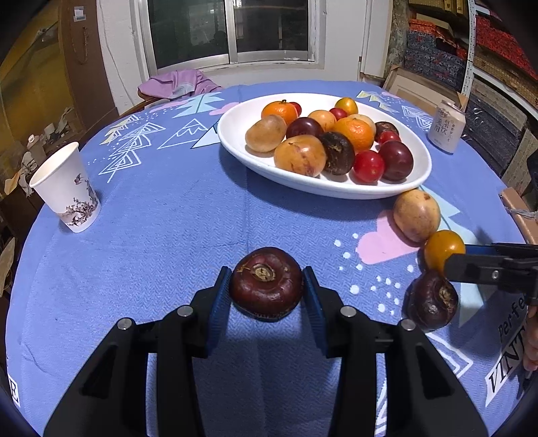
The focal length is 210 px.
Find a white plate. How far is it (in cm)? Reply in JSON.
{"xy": [236, 122], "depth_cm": 23.6}
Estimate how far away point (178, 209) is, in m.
0.18
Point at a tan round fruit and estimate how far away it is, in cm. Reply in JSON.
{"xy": [417, 213], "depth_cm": 12.8}
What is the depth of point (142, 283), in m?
0.13
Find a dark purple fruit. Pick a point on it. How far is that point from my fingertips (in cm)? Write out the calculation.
Where the fingertips would meet: at (265, 275), depth ~ 13.1 cm
Dark purple fruit: at (266, 284), depth ~ 10.5 cm
Ahead = object depth - fingertip depth = 10.5 - 13.1 = -2.6 cm
Right of the fingertips ~ 0.0 cm
Down from the fingertips ~ -0.2 cm
Distance = sqrt(ahead**2 + right**2 + down**2) = sqrt((-2.6)**2 + 0.0**2 + (-0.2)**2) = 2.6 cm
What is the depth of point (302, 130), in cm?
18.8
